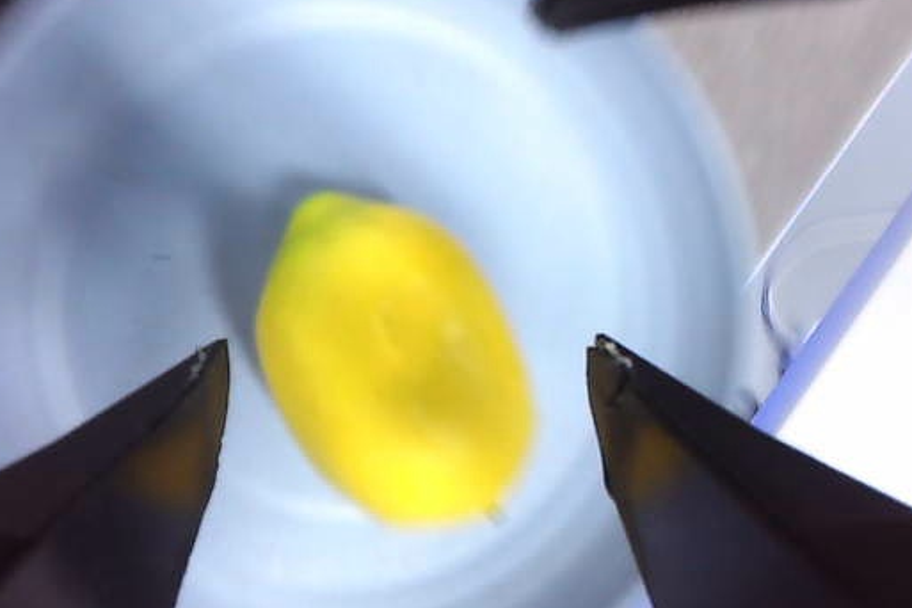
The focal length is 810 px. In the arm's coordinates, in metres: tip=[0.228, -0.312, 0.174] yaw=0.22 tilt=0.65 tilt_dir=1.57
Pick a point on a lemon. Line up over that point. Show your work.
Lemon: at (395, 377)
Going straight down, the gripper lands at: (360, 411)
Gap right in the picture ≈ 0.009 m
Gap up in the picture ≈ 0.008 m
Picture right, in the arm's axes = (cos(yaw), sin(yaw)) = (cos(0.22), sin(0.22)) = (0.976, 0.218)
Picture up, in the arm's axes = (-sin(yaw), cos(yaw)) = (-0.218, 0.976)
Move = gap right · picture right + gap up · picture up = 0.009 · (0.976, 0.218) + 0.008 · (-0.218, 0.976) = (0.007, 0.010) m
New position = tip + move = (0.228, -0.312) + (0.007, 0.010) = (0.235, -0.302) m
Distance to move = √(0.007² + 0.010²) = 0.012 m
Lined up before moving (within 0.02 m)? 0.012 < 0.02, so yes
